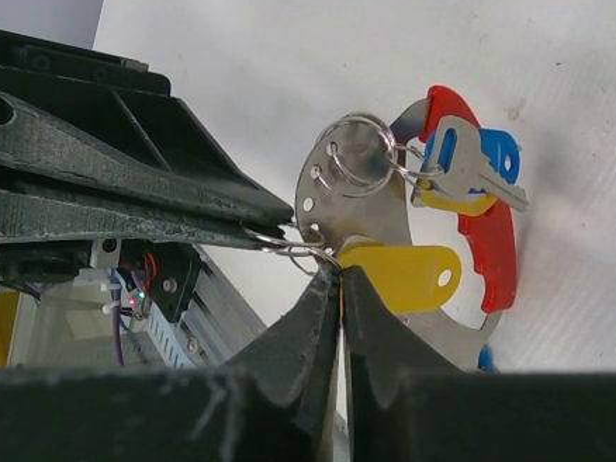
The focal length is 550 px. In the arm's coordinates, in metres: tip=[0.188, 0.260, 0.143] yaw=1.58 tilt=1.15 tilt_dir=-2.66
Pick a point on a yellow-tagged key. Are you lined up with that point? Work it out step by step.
Yellow-tagged key: at (415, 278)
Where the gripper would land if it went straight down: (422, 272)
Offset right in the picture ≈ -0.003 m
Offset up in the picture ≈ -0.002 m
Picture right, in the arm's axes = (cos(yaw), sin(yaw)) = (cos(1.58), sin(1.58)) = (-0.009, 1.000)
Picture up, in the arm's axes = (-sin(yaw), cos(yaw)) = (-1.000, -0.009)
Move = offset right × picture right + offset up × picture up = -0.003 × (-0.009, 1.000) + (-0.002) × (-1.000, -0.009) = (0.002, -0.003) m
Target = tip + move = (0.188, 0.260) + (0.002, -0.003) = (0.190, 0.257) m
Distance to move = √(0.002² + (-0.003)²) = 0.004 m
Lined up (within 0.02 m)? 0.004 < 0.02, so yes
